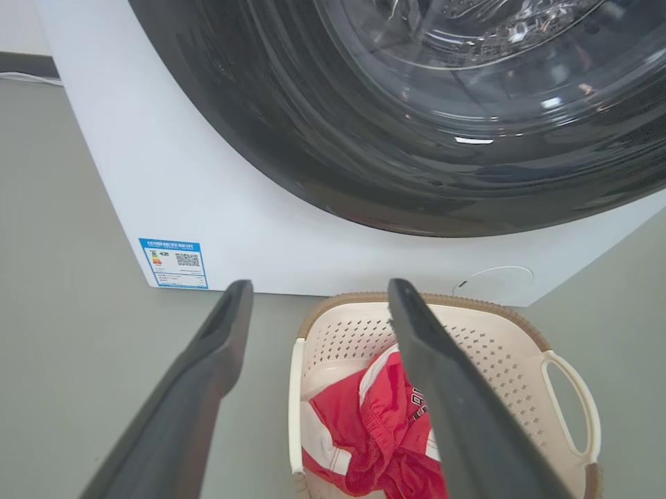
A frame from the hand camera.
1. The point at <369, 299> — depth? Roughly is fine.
Roughly 410 mm from the viewpoint.
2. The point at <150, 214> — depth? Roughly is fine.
Roughly 369 mm from the viewpoint.
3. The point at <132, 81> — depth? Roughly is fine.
Roughly 258 mm from the viewpoint.
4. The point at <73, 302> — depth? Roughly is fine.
Roughly 482 mm from the viewpoint.
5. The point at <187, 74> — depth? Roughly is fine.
Roughly 233 mm from the viewpoint.
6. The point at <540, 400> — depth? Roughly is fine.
Roughly 418 mm from the viewpoint.
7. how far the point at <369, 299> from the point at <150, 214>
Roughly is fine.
Close to 267 mm.
